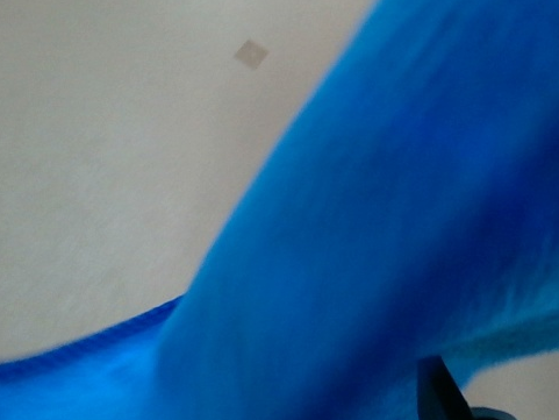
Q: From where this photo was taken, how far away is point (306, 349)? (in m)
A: Somewhere near 0.168 m.
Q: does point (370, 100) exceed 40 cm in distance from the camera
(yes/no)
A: No.
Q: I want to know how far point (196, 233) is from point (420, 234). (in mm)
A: It comes to 236 mm.
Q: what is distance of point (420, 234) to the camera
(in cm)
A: Roughly 14.7 cm from the viewpoint.
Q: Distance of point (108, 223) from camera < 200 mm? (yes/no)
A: No.
